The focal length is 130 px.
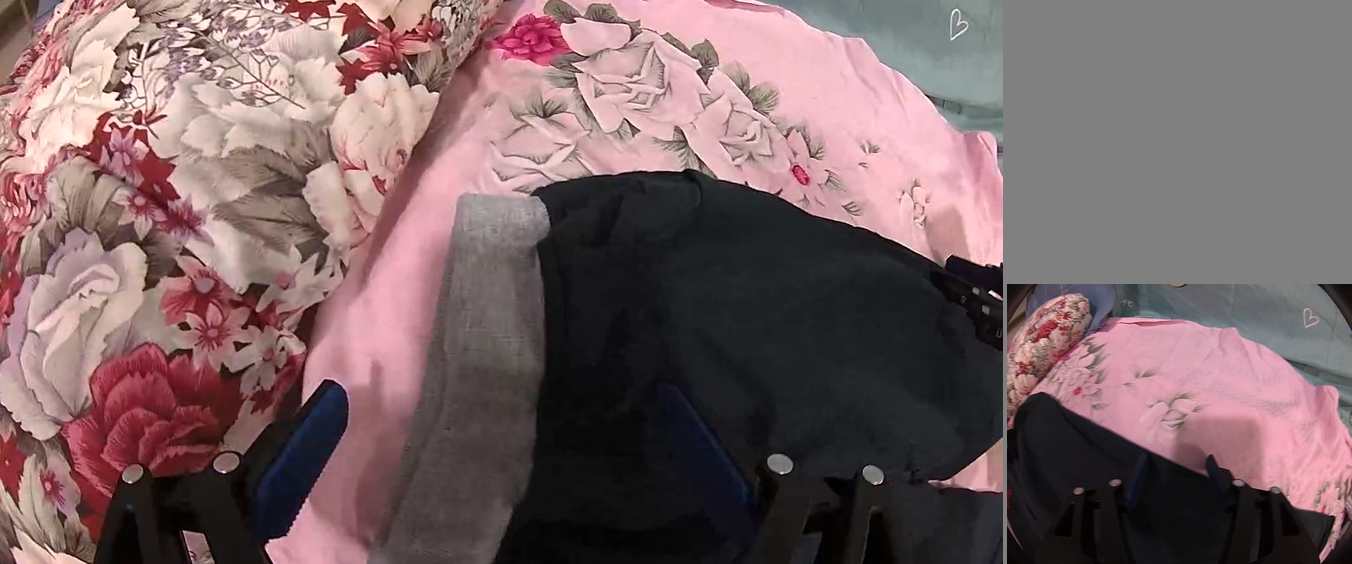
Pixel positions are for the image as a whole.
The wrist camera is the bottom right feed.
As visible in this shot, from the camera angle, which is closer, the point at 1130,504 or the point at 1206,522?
the point at 1130,504

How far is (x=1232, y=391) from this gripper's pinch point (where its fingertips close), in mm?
92

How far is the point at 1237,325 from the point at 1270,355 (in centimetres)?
9.6

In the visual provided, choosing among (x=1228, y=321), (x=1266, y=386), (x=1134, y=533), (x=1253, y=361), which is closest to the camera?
(x=1134, y=533)

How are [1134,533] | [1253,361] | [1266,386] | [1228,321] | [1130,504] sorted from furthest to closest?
[1228,321], [1253,361], [1266,386], [1134,533], [1130,504]

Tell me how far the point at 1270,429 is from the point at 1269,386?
6.6 centimetres

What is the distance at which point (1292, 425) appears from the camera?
11.5 cm

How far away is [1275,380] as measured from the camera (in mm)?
149

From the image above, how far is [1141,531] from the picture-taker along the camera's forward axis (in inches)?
3.30

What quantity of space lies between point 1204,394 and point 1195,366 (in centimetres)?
4.4

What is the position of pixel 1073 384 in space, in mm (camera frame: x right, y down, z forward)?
(-142, -55, 134)

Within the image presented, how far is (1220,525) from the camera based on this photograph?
0.087 meters

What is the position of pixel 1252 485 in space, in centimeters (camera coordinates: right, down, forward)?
(6.5, 5.3, 9.4)

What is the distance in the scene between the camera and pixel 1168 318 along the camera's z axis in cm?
21.7

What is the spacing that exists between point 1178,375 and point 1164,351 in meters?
0.052

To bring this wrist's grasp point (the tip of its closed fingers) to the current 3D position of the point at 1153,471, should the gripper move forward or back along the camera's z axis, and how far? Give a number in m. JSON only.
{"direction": "back", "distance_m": 0.026}

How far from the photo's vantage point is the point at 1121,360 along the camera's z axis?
15.0 centimetres

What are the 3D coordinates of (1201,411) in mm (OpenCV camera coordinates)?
(22, -12, 118)

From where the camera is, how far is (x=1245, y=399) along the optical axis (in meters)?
0.128

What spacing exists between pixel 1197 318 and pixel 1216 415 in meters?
0.253

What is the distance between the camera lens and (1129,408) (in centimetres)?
12.1

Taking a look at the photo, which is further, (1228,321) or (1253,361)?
(1228,321)

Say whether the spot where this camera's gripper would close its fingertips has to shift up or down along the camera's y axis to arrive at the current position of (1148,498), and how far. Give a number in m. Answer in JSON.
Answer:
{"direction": "down", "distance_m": 0.021}

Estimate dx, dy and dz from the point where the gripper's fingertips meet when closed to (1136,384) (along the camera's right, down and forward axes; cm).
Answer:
(-4.5, -7.9, 0.3)

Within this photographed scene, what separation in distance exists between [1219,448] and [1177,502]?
0.185ft

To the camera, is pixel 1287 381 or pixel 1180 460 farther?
pixel 1287 381

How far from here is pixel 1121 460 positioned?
0.341 feet
